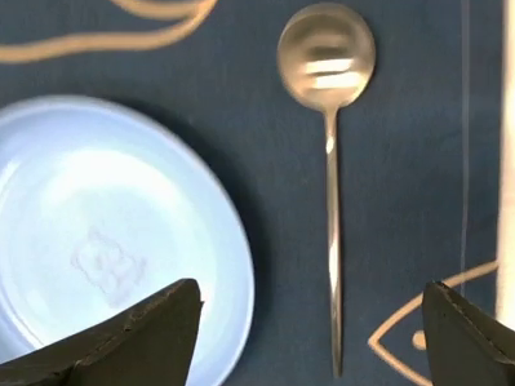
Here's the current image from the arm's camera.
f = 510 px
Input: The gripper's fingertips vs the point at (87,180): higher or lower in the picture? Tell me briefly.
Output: In the picture, the gripper's fingertips appear lower than the point at (87,180).
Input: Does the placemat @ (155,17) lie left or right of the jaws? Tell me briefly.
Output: Relative to the gripper, the placemat @ (155,17) is on the left.
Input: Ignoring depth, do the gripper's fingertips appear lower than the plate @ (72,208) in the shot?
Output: Yes.
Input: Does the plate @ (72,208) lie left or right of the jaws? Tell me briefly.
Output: Relative to the gripper, the plate @ (72,208) is on the left.
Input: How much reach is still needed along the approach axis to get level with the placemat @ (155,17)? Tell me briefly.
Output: Depth-wise, along the approach, the placemat @ (155,17) lies in front of the fingers by 0.18 m.
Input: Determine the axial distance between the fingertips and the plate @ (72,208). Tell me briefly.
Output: The approach-axis offset between the TCP and the plate @ (72,208) is 0.12 m.
